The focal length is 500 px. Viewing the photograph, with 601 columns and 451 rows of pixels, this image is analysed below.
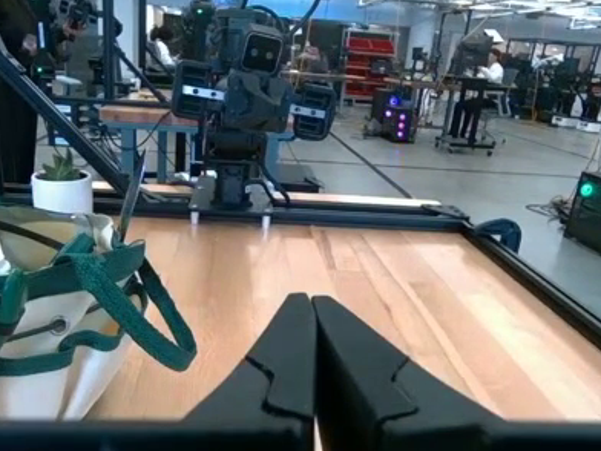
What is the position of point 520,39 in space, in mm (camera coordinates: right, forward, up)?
(2097, 4910, 1782)

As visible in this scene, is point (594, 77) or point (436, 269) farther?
point (594, 77)

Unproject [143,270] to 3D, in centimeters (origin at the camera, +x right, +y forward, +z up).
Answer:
(-10.2, 31.7, -2.9)

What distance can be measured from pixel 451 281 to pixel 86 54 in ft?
6.831

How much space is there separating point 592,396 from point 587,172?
344.1cm

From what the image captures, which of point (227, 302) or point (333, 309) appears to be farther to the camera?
point (227, 302)

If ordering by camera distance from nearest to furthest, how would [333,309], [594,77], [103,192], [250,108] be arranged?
1. [333,309]
2. [250,108]
3. [103,192]
4. [594,77]

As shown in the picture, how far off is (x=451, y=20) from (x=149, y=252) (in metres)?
5.017

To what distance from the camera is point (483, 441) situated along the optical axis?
0.039 metres

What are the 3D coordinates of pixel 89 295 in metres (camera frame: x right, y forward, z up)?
(-0.111, 0.254, -0.037)

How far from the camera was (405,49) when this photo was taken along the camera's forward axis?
504.6cm

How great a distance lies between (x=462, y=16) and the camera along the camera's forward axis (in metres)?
4.883

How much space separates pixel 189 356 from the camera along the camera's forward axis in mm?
280

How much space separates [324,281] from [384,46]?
15.575 feet

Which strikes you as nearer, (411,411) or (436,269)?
(411,411)

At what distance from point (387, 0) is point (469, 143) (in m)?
1.618

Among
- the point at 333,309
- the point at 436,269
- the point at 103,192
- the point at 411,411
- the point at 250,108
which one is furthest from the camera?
the point at 103,192

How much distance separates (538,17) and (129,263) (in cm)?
546.2

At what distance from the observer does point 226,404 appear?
0.199ft

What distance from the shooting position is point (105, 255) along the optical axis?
0.261 meters

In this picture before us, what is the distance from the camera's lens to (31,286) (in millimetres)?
225

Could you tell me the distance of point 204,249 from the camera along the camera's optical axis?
633mm

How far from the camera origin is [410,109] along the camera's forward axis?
4958 mm
